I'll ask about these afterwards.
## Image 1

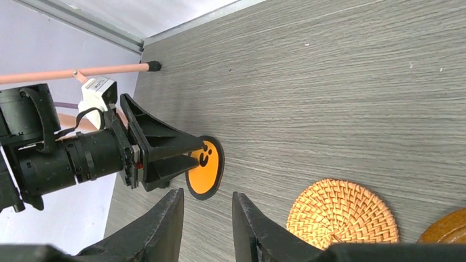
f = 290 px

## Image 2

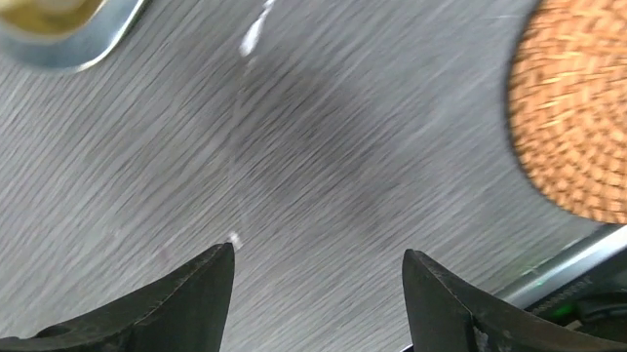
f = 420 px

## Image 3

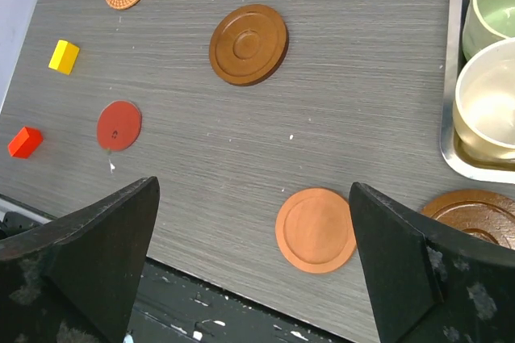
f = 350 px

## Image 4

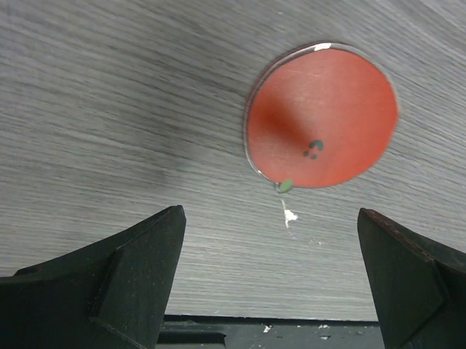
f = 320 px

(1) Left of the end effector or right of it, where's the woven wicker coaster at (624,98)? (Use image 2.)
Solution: Pretty sure it's right.
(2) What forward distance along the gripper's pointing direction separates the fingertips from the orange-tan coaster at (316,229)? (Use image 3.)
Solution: 9.0 cm forward.
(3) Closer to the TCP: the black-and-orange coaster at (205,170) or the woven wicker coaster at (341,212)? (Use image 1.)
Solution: The closer one is the woven wicker coaster.
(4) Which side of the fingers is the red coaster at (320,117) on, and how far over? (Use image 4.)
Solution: Approximately 2.7 cm to the right.
